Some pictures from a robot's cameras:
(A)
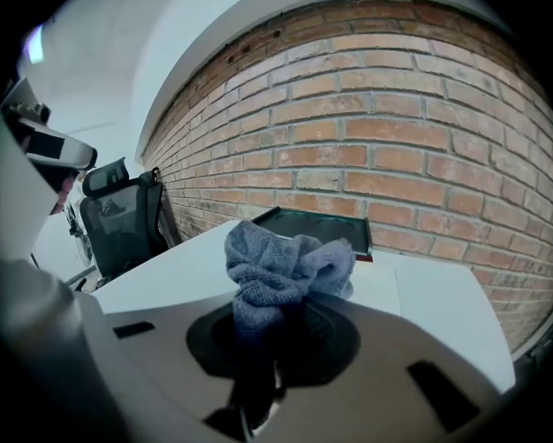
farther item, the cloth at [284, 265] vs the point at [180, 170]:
point at [180, 170]
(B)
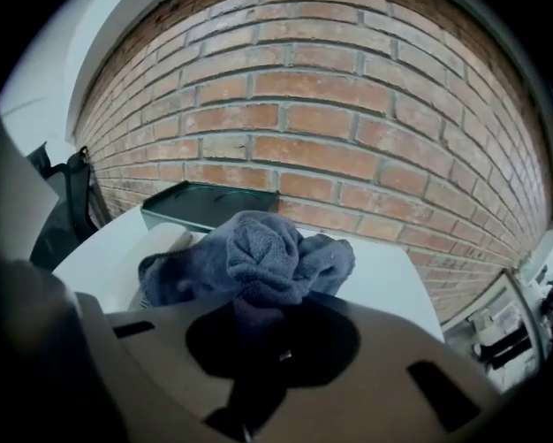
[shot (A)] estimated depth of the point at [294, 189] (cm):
36
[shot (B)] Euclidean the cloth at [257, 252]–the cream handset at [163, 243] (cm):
10
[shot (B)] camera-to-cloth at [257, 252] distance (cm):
8
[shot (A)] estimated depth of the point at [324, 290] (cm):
9
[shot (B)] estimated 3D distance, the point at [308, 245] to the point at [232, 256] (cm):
5
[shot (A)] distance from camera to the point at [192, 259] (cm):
31
